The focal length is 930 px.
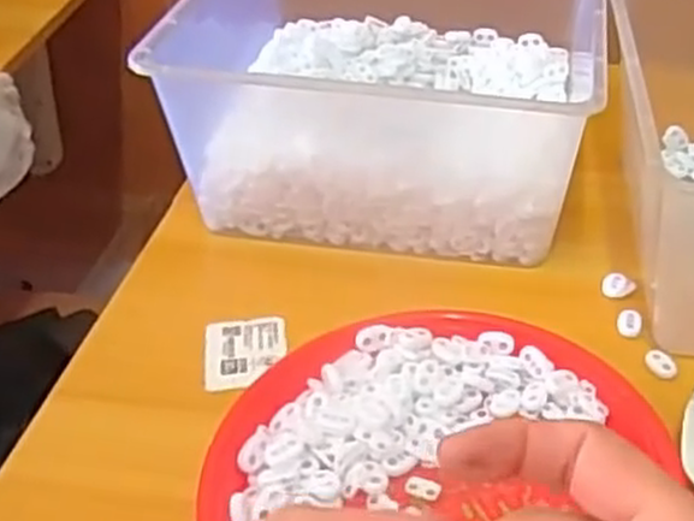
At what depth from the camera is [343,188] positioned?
626 mm

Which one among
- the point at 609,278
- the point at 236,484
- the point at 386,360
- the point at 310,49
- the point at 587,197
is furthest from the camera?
the point at 310,49

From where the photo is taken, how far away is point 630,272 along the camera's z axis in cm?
62.7

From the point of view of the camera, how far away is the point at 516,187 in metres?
0.608

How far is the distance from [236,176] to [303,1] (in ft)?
0.742

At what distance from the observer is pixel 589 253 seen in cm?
64.9

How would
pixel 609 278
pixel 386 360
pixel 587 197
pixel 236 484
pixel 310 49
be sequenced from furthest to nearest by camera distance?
pixel 310 49, pixel 587 197, pixel 609 278, pixel 386 360, pixel 236 484

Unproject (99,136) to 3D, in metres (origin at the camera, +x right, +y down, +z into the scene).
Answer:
(-0.318, -0.162, 1.252)

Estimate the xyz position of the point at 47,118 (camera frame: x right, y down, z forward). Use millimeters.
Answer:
(-368, -178, 1205)

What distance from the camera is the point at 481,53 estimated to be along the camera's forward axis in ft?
2.567

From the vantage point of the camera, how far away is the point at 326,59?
2.528 ft

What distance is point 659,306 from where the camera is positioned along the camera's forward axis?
0.580 meters

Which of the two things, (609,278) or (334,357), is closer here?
(334,357)

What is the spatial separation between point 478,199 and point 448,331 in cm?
10.0

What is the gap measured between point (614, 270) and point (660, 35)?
0.284 meters

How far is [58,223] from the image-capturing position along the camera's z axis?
126.7cm

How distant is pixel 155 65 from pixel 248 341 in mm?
179

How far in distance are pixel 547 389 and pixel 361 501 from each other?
0.412 ft

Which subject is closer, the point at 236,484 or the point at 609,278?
the point at 236,484

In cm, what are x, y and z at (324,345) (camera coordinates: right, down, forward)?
(-1.2, 5.0, 55.8)

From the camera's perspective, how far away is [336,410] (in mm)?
526

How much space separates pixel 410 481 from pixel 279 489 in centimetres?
6.9
